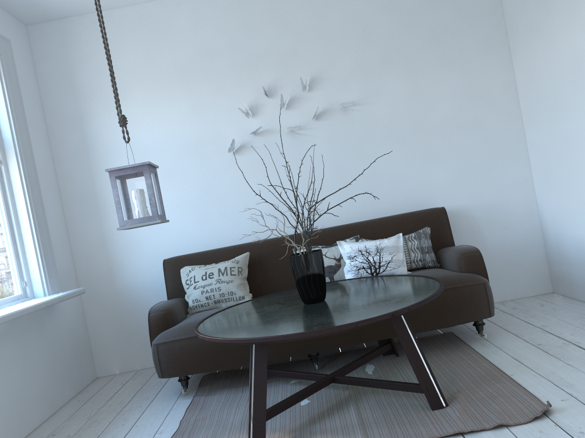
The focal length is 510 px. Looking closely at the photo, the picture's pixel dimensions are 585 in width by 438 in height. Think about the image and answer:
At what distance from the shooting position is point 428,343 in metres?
3.25

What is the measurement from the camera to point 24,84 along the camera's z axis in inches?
147

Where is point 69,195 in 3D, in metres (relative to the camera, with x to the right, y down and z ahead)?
(-1.74, -0.26, 3.97)

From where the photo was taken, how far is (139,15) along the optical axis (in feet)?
12.9

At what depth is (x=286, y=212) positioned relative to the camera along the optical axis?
396cm

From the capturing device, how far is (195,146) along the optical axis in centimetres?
396

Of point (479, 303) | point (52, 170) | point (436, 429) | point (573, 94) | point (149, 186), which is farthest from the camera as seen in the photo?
point (52, 170)

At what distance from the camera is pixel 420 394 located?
2.46 metres

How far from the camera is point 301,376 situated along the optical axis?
282 cm

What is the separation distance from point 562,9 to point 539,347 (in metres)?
2.08

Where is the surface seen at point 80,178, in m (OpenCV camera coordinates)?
(-1.66, -0.39, 3.96)

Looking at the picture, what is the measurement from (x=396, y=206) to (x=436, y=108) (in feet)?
2.69

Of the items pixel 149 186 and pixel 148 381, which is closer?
pixel 149 186

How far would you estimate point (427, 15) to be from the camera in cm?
392

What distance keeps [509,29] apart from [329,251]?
7.29 ft

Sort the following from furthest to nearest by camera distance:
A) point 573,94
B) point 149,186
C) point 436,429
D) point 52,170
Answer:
1. point 52,170
2. point 573,94
3. point 149,186
4. point 436,429

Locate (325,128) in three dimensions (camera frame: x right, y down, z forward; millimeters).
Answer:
(260, -778, 3947)

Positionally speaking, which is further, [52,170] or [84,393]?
[52,170]

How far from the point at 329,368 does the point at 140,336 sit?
1670 millimetres

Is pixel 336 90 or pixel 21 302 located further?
pixel 336 90

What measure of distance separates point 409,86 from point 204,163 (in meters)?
1.70

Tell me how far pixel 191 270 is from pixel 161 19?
6.47 ft

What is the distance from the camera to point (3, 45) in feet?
11.2
